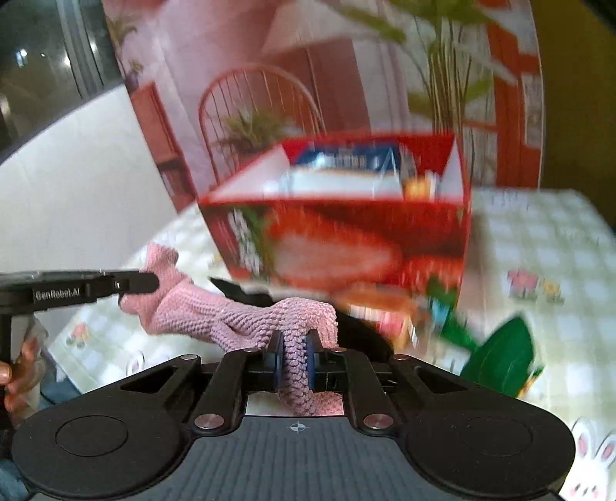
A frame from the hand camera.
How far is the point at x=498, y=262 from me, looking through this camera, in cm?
30.1cm or so.
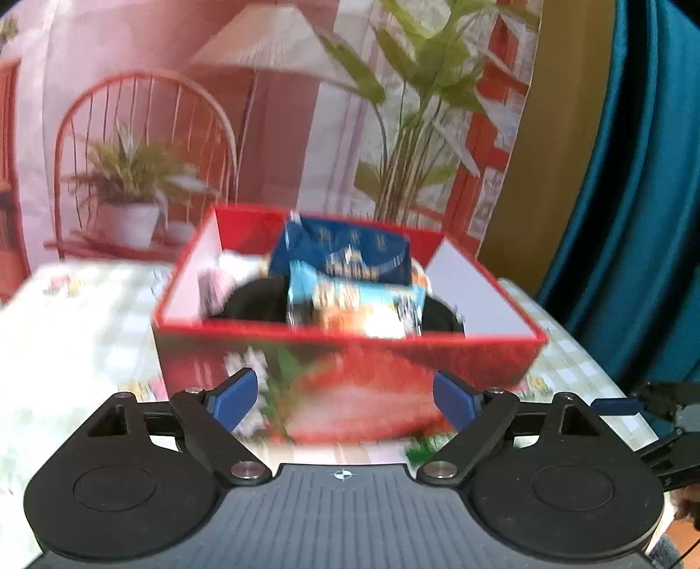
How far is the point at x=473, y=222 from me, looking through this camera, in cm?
61.8cm or so.
